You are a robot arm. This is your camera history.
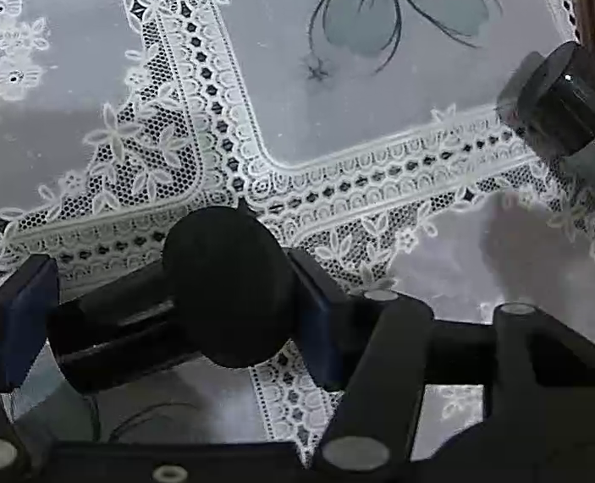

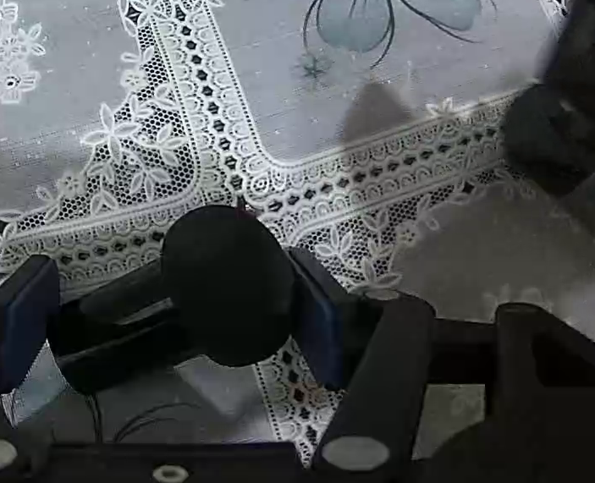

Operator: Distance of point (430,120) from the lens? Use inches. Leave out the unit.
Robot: 6.9
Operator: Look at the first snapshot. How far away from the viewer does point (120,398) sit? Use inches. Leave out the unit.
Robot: 6.1
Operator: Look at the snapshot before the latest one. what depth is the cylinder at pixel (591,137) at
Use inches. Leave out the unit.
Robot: 6.2
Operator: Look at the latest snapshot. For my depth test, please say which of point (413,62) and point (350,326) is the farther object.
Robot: point (413,62)
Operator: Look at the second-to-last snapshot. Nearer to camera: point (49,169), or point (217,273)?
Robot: point (217,273)
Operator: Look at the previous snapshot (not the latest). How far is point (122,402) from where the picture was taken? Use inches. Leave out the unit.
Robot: 6.2
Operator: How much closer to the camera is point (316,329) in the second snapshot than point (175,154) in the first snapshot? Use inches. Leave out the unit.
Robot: 1.7
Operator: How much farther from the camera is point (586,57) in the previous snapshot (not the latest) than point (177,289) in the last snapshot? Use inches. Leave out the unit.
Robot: 1.2
